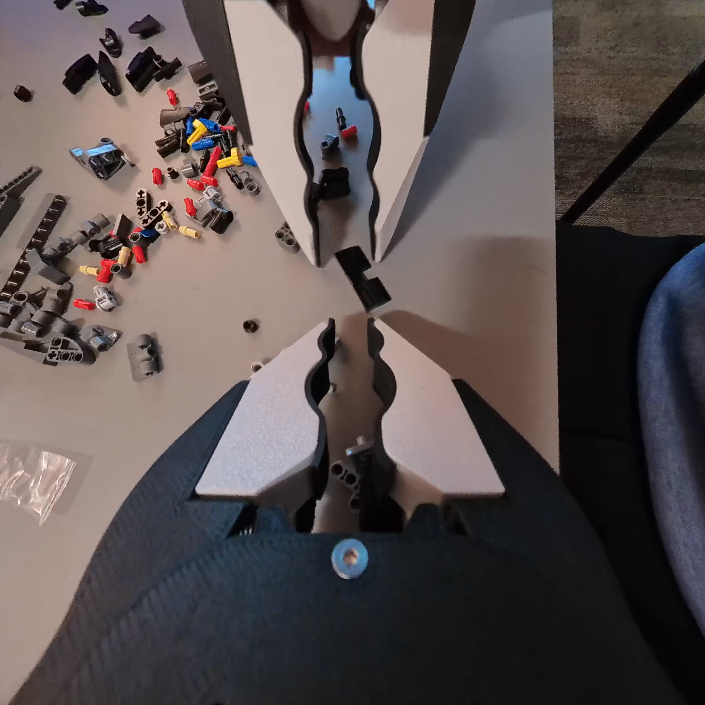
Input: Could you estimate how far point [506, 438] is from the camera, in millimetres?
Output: Close to 75 mm.
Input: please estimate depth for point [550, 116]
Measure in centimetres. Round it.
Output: About 19 cm.
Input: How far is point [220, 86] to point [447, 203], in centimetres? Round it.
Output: Roughly 13 cm.
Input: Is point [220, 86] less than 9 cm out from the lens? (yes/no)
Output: no
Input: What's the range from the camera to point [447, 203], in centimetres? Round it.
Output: Looks like 18 cm.
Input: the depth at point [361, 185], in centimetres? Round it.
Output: Its depth is about 19 cm.
